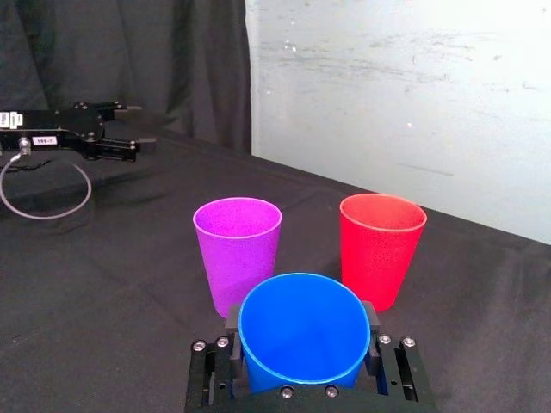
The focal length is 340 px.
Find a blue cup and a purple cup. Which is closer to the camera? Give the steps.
Blue cup: pixel (301, 331), depth ≈ 18.8 cm
Purple cup: pixel (238, 250), depth ≈ 22.2 cm
Comparison: 18.8 < 22.2
Answer: blue cup
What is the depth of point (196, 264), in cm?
32.8
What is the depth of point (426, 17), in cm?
62.9
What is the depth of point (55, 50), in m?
0.70
